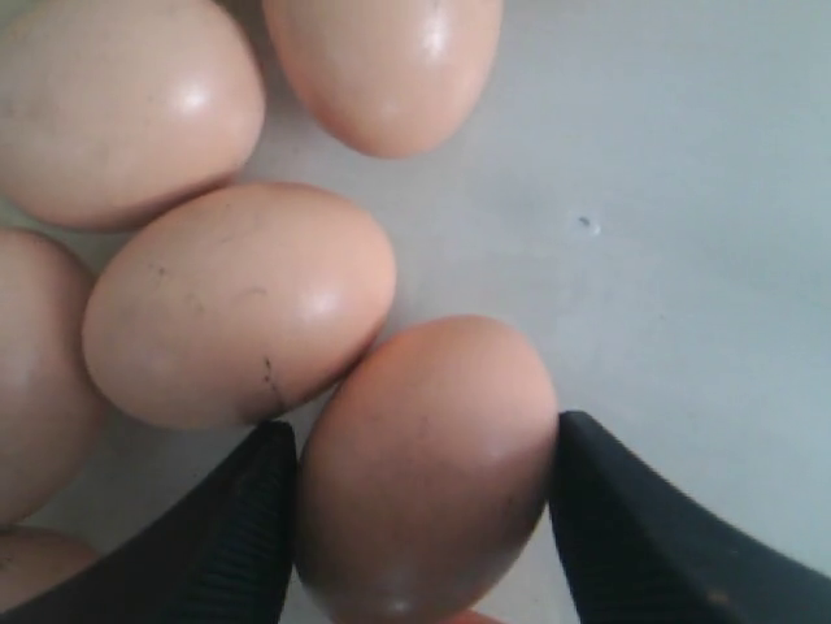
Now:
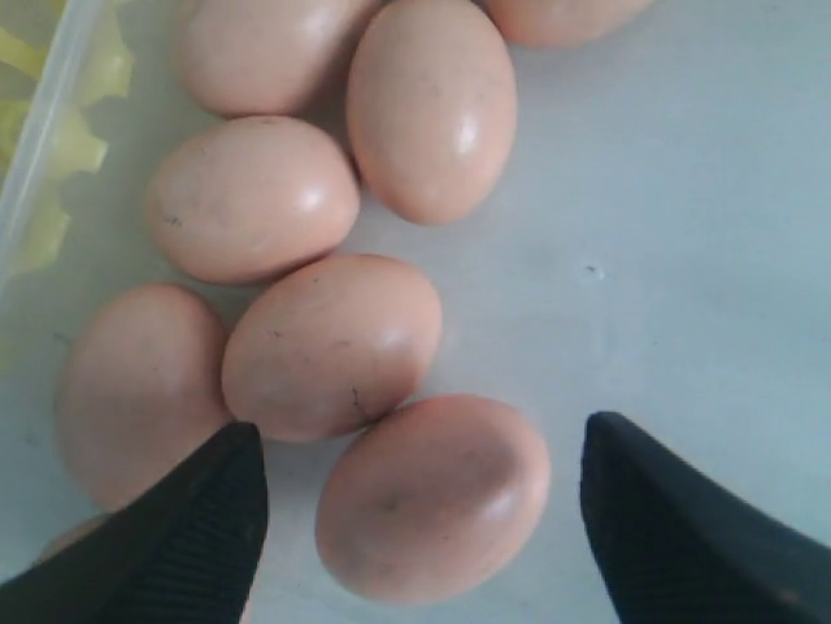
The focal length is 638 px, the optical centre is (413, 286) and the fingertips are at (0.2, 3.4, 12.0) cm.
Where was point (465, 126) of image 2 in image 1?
[434, 25]
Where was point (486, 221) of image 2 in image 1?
[454, 154]
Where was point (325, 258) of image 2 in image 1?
[224, 186]
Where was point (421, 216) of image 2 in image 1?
[373, 144]
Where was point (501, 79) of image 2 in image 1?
out of view
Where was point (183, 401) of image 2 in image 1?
[39, 395]
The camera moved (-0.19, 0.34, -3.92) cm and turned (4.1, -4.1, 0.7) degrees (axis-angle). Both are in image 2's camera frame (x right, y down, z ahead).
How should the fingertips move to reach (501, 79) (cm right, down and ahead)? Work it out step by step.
Match in image 1: out of view, so can't triangulate
Depth by eye ~ 15.2 cm
Right of the camera = (x - centre x) * depth / focal length = (501 - 413) * 15.2 / 638 = 2.1 cm
Down from the camera = (y - centre y) * depth / focal length = (79 - 286) * 15.2 / 638 = -4.9 cm
From the fingertips = (right, down, depth) - fingertips = (2.1, -4.9, 15.2) - (0.2, 3.4, 12.0) = (1.9, -8.3, 3.2) cm
Between the fingers? no
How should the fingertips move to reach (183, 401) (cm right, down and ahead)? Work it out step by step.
Match in image 1: (39, 395)
Lens distortion: small
Corrected for the turn = (39, 395) rotated by (-4.1, 4.1, -0.7) degrees = (95, 442)
Shift in x = 95 - 183 = -88 px
Pixels from centre = 95 - 413 = -318 px
Depth = (focal length * move right - pixels from centre * move ahead) / shift = (638 * (-0.19) - (-318) * (-3.92)) / (-88) = (-121.22 - 1246.56) / (-88) = -1367.78 / (-88) = 15.5 cm
Right of the camera = (x - centre x) * depth / focal length = (183 - 413) * 15.5 / 638 = -5.6 cm
Down from the camera = (y - centre y) * depth / focal length = (401 - 286) * 15.5 / 638 = 2.8 cm
From the fingertips = (right, down, depth) - fingertips = (-5.6, 2.8, 15.5) - (0.2, 3.4, 12.0) = (-5.8, -0.6, 3.5) cm
Between the fingers? no
